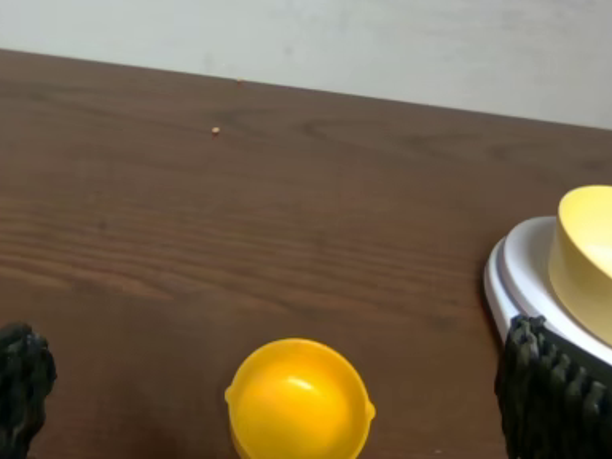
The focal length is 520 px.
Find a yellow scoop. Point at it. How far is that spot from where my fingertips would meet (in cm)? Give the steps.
Where the fingertips would meet: at (275, 355), depth ≈ 9.5 cm
Yellow scoop: at (302, 410), depth ≈ 25.7 cm
Forward = object depth - fingertip depth = 25.7 - 9.5 = 16.2 cm
Right of the fingertips ≈ 1.2 cm
Down from the fingertips ≈ 8.5 cm
Straight-line distance = sqrt(forward^2 + right^2 + down^2) = sqrt(16.2^2 + 1.2^2 + 8.5^2) = 18.3 cm
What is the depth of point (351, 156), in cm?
49.5
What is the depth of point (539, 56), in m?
0.597
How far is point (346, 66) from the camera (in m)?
0.604
